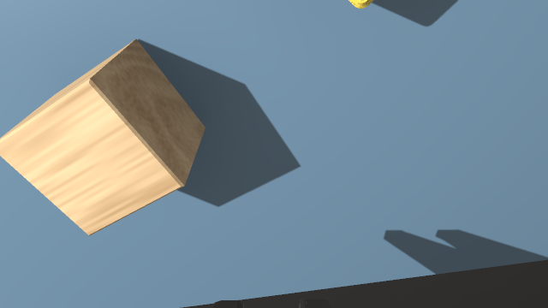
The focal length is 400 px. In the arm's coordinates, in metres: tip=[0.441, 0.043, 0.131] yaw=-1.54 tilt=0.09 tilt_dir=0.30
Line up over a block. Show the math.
Block: pixel (108, 141)
Where the gripper would land: (275, 174)
Error right in the image ~ -0.053 m
Error up in the image ~ 0.045 m
Image right, in the arm's axes = (cos(yaw), sin(yaw)) = (cos(-1.54), sin(-1.54)) = (0.031, -1.000)
Image up, in the arm's axes = (-sin(yaw), cos(yaw)) = (1.000, 0.031)
Move = error right * image right + error up * image up = -0.053 * (0.031, -1.000) + 0.045 * (1.000, 0.031) = (0.043, 0.054) m
New position = tip + move = (0.441, 0.043) + (0.043, 0.054) = (0.484, 0.097) m
Length of the move = sqrt(0.043**2 + 0.054**2) = 0.069 m
Lined up to begin with (within 0.02 m)? 0.069 >= 0.02, so no
